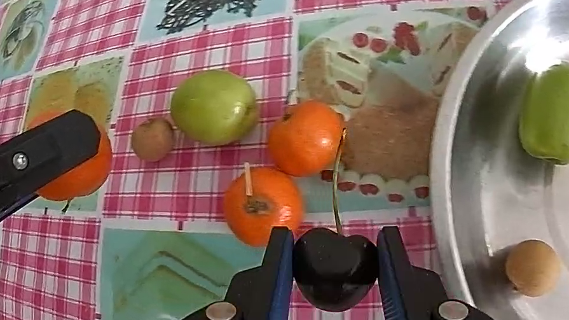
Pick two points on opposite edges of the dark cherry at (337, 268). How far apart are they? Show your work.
Real span ≈ 2.7 cm
Edge pixels: (309, 230), (360, 301)
Span in pixels = √((360 − 309)² + (301 − 230)²) = 87 px
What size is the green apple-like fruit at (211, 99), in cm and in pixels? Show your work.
Real span ≈ 3.9 cm
Edge pixels: (205, 71), (222, 145)
Span in pixels = √((222 − 205)² + (145 − 71)²) = 76 px
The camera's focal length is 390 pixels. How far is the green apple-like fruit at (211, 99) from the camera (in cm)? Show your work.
Distance = focal length × real span / span in pixels = 390 × 3.9 / 76 = 20.0 cm
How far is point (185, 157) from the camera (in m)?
0.213
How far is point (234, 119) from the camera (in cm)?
18.6
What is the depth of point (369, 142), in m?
0.196
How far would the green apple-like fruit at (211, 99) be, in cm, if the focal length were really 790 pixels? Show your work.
Distance = focal length × real span / span in pixels = 790 × 3.9 / 76 = 40.5 cm
